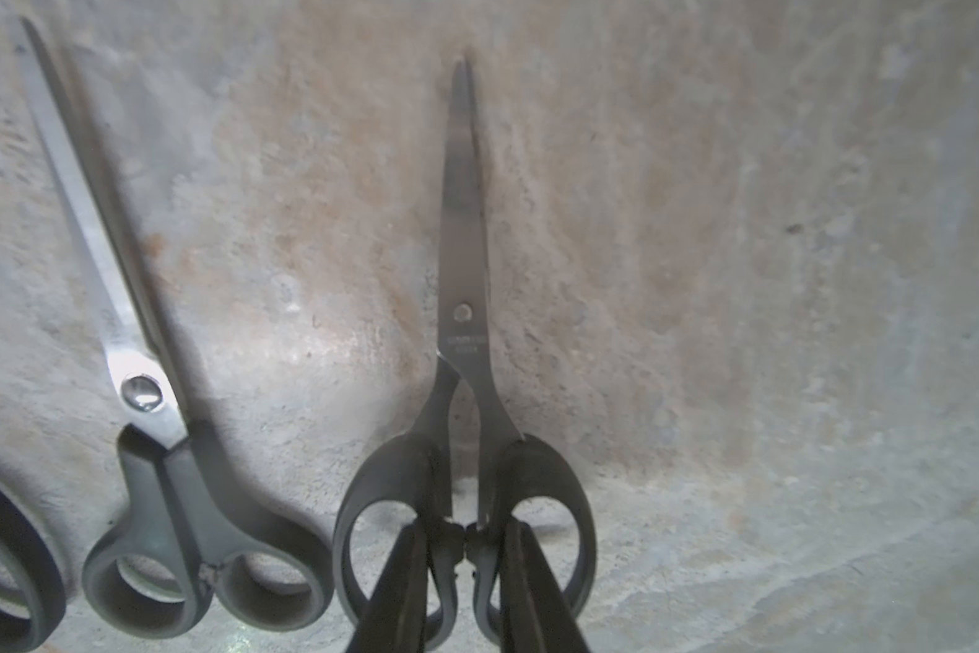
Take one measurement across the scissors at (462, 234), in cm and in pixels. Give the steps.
True span ≈ 9.1 cm
Edges: (462, 61), (464, 556)
Span in the image = sqrt((464 - 462)^2 + (556 - 61)^2) = 495 px
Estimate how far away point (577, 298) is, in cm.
8.6
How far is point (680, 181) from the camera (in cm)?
7.7
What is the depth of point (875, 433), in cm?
9.9
